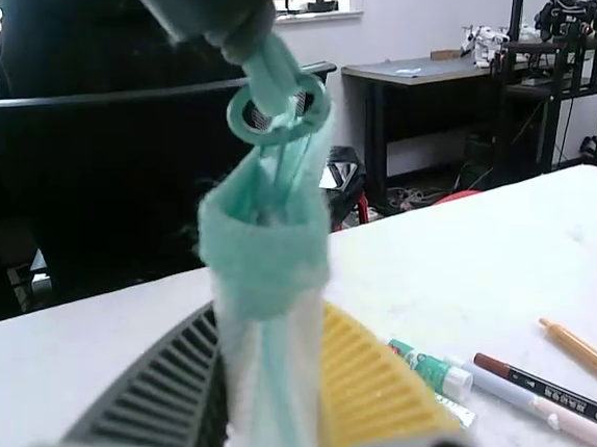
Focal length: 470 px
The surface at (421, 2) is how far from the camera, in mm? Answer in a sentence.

Measured from the camera, the surface at (421, 2) is 2383 millimetres away.

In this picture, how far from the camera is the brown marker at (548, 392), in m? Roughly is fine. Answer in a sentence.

Looking through the camera, the brown marker at (548, 392) is about 0.33 metres away.

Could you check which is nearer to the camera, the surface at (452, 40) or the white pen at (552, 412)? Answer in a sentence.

Between the surface at (452, 40) and the white pen at (552, 412), the one closer to the camera is the white pen at (552, 412).

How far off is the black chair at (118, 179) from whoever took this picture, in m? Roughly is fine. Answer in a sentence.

Measured from the camera, the black chair at (118, 179) is 0.60 metres away.

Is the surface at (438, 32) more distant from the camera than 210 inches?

no

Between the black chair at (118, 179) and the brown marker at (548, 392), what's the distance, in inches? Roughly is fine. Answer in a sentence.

Measured in 3D, the distance from the black chair at (118, 179) to the brown marker at (548, 392) is 20 inches.

